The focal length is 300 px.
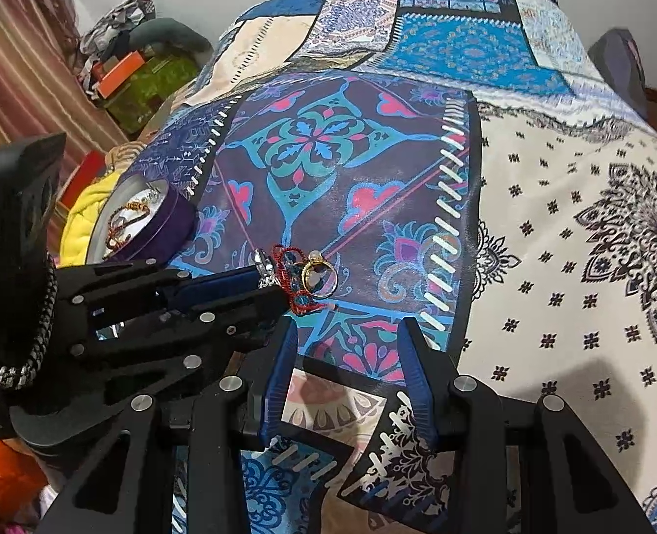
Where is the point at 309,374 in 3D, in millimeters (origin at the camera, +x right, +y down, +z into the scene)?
(-10, 51, 138)

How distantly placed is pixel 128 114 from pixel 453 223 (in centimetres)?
184.2

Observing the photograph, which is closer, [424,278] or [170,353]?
[170,353]

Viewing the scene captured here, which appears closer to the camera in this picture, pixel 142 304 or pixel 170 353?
pixel 170 353

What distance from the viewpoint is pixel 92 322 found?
112mm

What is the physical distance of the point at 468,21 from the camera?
34.3 centimetres

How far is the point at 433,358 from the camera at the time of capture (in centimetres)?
8.9

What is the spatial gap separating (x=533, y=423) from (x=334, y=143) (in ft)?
0.58

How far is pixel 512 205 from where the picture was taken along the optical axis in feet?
0.42

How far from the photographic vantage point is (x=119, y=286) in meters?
0.13

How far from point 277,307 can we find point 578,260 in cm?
14.6

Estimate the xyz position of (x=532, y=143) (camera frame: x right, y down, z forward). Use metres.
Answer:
(0.119, -0.072, 0.138)

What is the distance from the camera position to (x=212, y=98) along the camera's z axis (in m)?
0.42

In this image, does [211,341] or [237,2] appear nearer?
[211,341]

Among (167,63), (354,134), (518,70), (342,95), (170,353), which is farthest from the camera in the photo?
(167,63)

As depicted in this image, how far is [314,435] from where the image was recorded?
12.3cm

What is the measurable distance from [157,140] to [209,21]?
1495 mm

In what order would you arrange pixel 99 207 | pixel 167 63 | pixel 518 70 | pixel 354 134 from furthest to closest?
1. pixel 167 63
2. pixel 99 207
3. pixel 518 70
4. pixel 354 134

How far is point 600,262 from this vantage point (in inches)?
3.33

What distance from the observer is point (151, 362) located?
0.317ft

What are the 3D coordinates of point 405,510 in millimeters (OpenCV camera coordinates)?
(25, 85, 78)

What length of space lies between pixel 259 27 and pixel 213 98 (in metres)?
0.23

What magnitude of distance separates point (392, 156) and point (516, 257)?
3.50 inches
